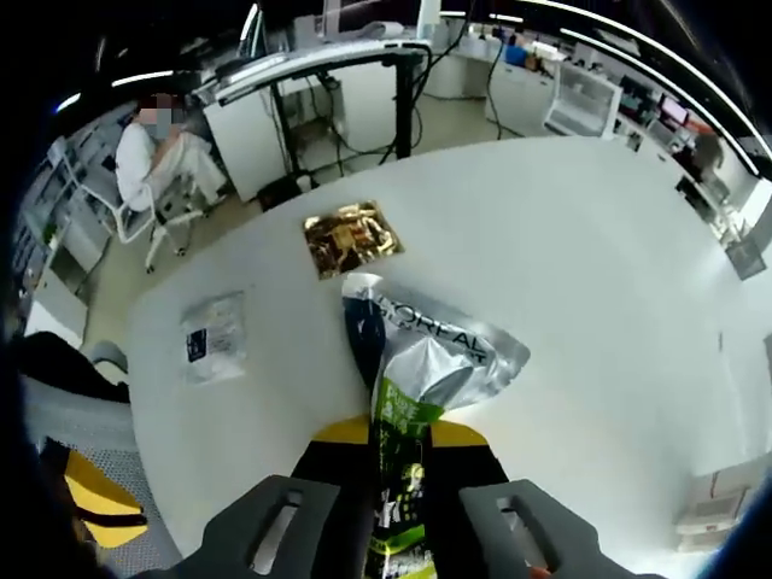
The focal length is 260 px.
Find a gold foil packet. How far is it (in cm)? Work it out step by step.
Pixel: (350, 238)
Edge pixels: (310, 251), (387, 223)
Span in pixels = sqrt((387 - 310)^2 + (251 - 223)^2) = 82 px
Physical span ≈ 6.2 cm
Depth = focal length * physical span / span in pixels = 260 * 6.2 / 82 = 19.7 cm
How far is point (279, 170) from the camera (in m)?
1.252
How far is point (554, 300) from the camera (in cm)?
15.7
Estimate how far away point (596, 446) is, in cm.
10.5
